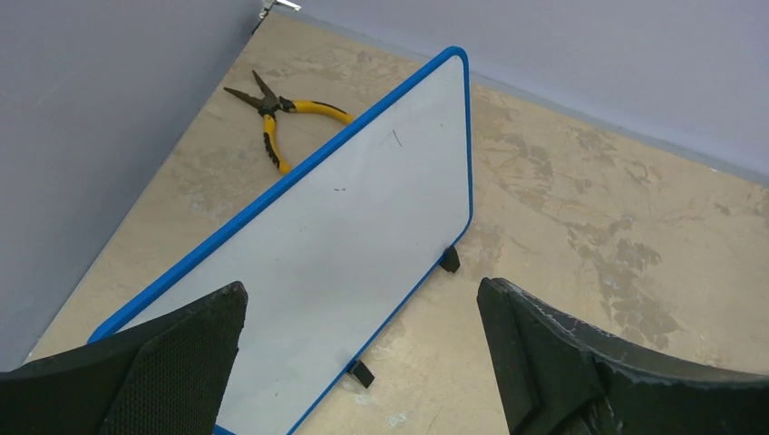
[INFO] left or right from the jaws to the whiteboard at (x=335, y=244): left
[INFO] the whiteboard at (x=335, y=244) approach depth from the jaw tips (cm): 8.3
